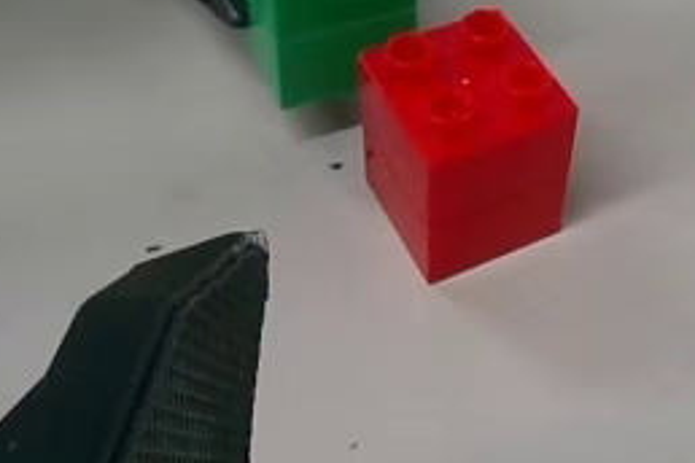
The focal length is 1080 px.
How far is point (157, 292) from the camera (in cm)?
8.1
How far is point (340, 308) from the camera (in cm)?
21.0
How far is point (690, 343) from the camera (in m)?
0.21
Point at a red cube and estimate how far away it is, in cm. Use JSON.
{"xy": [464, 111], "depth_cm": 19.1}
